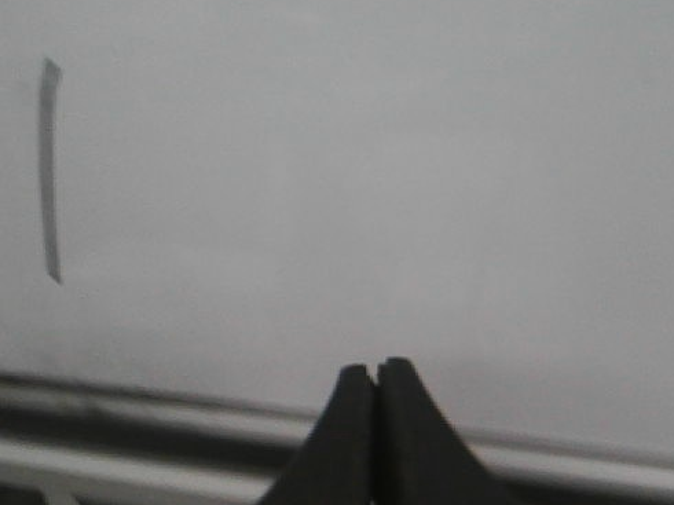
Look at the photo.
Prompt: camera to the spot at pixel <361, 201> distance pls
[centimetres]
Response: I'd estimate 24.7 cm.

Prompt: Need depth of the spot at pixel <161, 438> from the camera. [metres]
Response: Approximately 0.334 m.

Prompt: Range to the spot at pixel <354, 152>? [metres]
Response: Close to 0.240 m.

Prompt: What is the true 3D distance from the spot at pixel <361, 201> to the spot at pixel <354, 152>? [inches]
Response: About 0.7 in apart.

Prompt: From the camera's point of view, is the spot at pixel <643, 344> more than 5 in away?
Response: Yes

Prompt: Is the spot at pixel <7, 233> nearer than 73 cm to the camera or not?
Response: Yes

